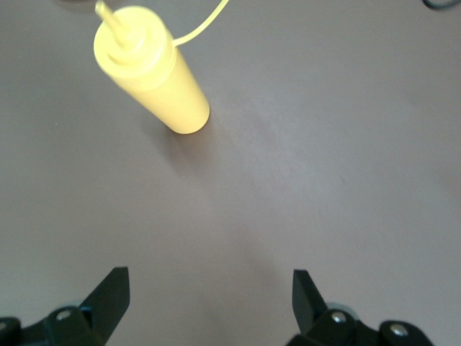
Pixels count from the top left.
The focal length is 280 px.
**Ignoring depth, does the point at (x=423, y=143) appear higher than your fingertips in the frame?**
Yes.

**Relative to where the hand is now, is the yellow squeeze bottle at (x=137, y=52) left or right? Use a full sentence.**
With respect to the fingers, the yellow squeeze bottle at (x=137, y=52) is located on the left.

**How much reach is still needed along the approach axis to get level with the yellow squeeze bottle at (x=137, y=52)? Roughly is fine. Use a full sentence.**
Only counting the approach direction, the yellow squeeze bottle at (x=137, y=52) is forward of the fingertip plane by 0.06 meters.

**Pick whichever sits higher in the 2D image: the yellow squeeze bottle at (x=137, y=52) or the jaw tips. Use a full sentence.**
The yellow squeeze bottle at (x=137, y=52) is higher in the 2D image.

